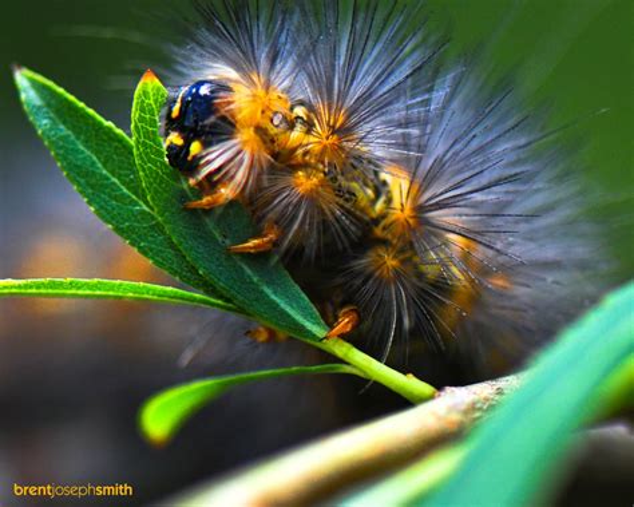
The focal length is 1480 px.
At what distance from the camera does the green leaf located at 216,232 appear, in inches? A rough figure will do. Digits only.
2
